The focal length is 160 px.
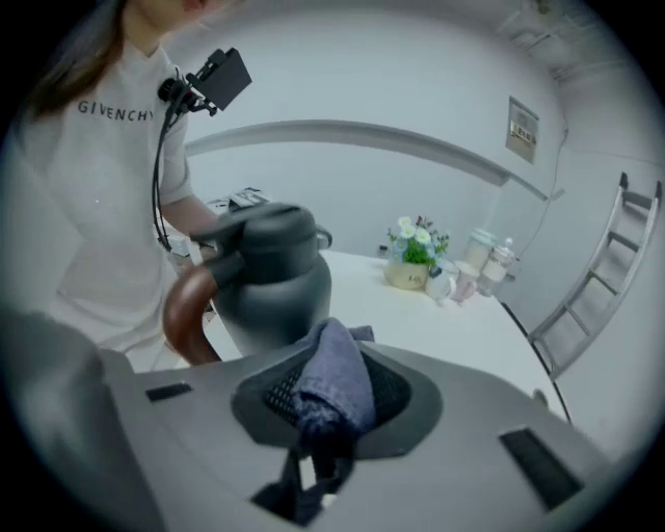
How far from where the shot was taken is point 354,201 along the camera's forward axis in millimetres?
1433

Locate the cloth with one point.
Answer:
[330,386]

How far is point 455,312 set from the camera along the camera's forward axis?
1.180 ft

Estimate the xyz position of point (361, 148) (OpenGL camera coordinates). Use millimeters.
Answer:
(205, 1012, -1186)

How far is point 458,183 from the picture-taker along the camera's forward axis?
115.6 cm

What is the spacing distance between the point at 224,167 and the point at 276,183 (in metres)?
0.74

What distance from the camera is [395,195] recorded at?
1343mm

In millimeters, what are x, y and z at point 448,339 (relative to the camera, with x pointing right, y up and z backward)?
(247, -169, -288)

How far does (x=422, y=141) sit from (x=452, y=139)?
259mm

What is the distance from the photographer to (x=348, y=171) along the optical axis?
4.295 ft

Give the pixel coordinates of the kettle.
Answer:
[271,284]

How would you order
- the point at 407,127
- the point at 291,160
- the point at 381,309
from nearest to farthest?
the point at 381,309
the point at 407,127
the point at 291,160

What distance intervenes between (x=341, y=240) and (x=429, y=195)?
98.1 centimetres

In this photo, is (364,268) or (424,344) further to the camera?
(364,268)

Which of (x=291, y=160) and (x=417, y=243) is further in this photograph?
(x=291, y=160)

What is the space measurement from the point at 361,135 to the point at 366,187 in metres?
0.47

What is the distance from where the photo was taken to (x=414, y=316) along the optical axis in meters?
0.34

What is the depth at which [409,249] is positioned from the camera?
36.9cm

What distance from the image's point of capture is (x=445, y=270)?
354 mm
